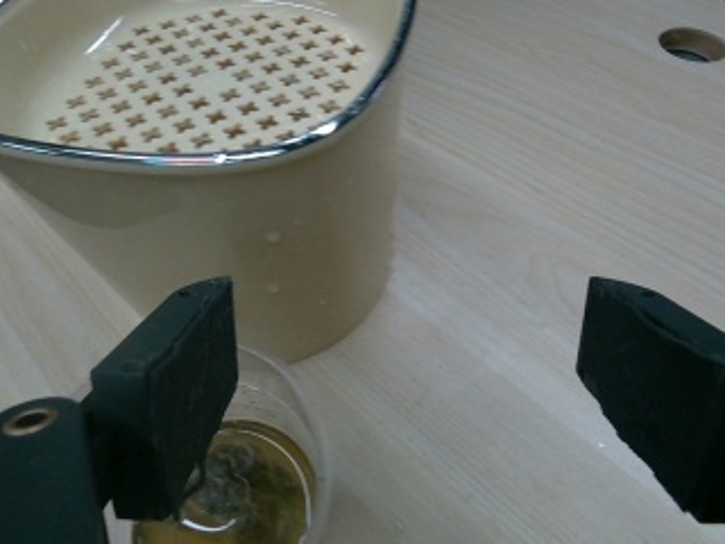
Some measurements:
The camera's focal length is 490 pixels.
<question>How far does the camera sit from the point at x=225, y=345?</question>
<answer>87 millimeters</answer>
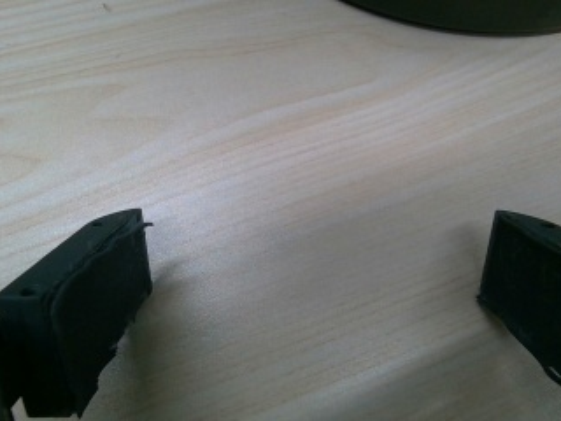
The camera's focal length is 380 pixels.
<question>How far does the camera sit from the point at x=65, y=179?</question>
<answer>118 millimeters</answer>
